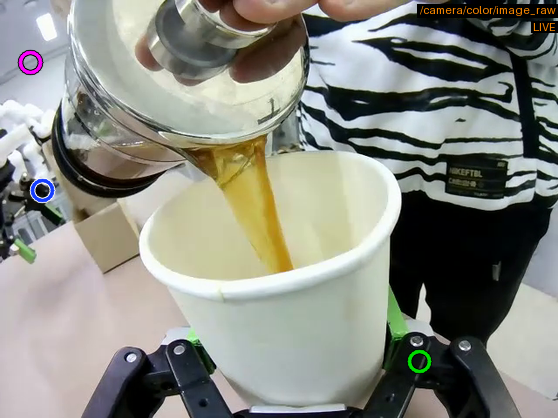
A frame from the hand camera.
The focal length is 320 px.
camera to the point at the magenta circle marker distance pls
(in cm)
401.0 cm
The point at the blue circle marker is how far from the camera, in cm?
40.7 cm
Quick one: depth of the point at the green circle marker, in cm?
8.5 cm
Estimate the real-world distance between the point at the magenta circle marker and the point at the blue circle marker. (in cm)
618.2 cm
